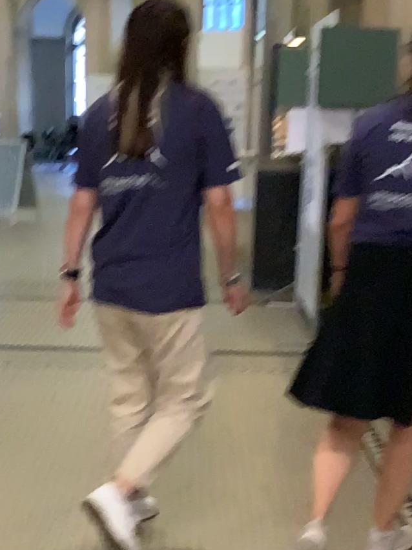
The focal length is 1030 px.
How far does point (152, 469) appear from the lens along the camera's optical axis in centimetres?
392

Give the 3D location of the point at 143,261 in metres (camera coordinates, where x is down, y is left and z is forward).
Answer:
(-0.04, 0.19, 3.12)

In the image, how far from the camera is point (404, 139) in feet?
9.65

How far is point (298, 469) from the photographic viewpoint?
13.1 feet

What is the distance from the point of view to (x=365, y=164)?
3044 mm

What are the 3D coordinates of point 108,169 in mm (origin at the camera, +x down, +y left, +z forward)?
(-319, 295, 3163)

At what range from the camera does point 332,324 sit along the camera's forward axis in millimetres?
3056

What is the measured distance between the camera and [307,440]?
4349 mm

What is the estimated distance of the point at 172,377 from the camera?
329 cm

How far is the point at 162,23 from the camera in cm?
315

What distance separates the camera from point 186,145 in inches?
120
